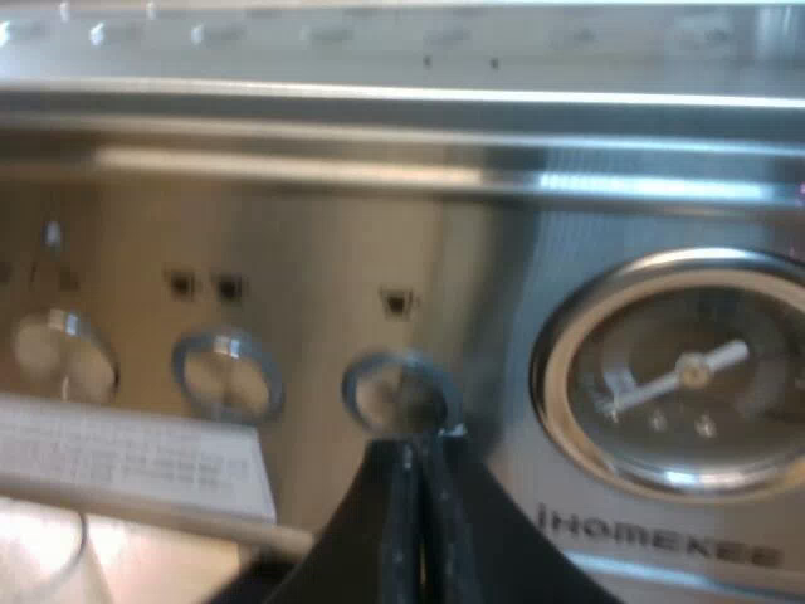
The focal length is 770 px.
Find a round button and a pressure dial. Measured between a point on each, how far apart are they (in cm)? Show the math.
Round button: at (396, 389), depth ≈ 12.7 cm
Pressure dial: at (679, 376), depth ≈ 11.6 cm
Offset in the image plane ≈ 4.3 cm
Depth offset = 12.7 − 11.6 = 1.1 cm
Straight-line distance = √(offset in the image plane² + depth offset²) = √(4.3² + 1.1²) = 4.4 cm
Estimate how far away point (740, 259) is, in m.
0.101
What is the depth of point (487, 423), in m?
0.127
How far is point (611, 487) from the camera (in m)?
0.129
